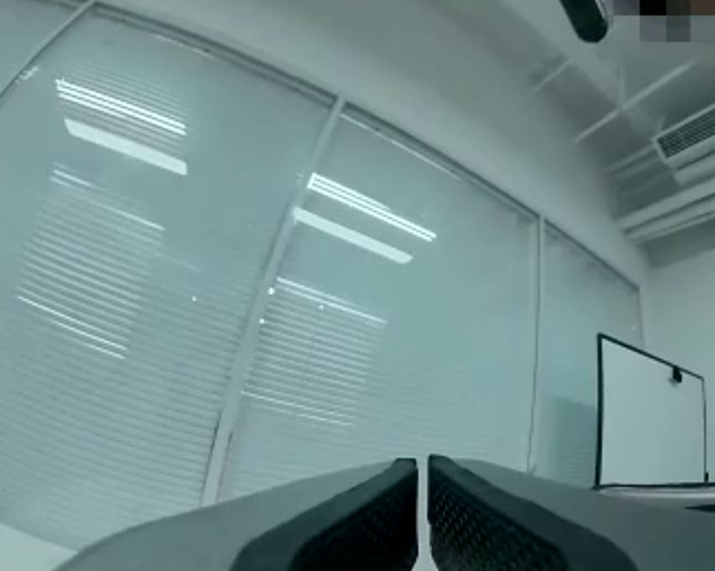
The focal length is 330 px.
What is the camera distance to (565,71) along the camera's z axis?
167.5 centimetres

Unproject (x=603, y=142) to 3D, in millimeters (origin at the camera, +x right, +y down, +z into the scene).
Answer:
(1701, -1035, 1879)

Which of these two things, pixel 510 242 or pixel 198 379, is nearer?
pixel 198 379

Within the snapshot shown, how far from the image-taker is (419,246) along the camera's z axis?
1170 mm

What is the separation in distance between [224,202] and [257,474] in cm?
75.6

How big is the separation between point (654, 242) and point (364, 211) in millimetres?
2265

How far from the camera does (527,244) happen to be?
139.9 cm

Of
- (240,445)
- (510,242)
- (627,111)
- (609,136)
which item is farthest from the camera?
(609,136)

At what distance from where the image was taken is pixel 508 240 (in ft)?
4.436

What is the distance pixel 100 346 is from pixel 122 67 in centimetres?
89.8

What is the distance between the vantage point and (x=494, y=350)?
3.819ft

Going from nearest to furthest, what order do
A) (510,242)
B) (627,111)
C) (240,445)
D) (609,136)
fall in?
(240,445) → (510,242) → (627,111) → (609,136)

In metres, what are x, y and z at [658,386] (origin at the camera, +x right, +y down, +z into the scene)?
(1.307, 0.446, 1.083)

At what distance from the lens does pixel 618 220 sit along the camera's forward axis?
5.875 feet

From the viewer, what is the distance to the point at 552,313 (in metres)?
1.340

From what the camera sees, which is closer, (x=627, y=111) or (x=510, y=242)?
(x=510, y=242)

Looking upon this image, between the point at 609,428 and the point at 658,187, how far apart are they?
1975mm

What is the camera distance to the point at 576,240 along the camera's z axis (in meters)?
1.530

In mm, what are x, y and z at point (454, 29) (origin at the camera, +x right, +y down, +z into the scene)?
(520, -1492, 1610)

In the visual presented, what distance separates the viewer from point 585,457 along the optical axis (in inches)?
47.32

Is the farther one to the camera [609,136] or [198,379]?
[609,136]

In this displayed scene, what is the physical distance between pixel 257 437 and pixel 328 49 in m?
1.421

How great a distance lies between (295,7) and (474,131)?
979 mm
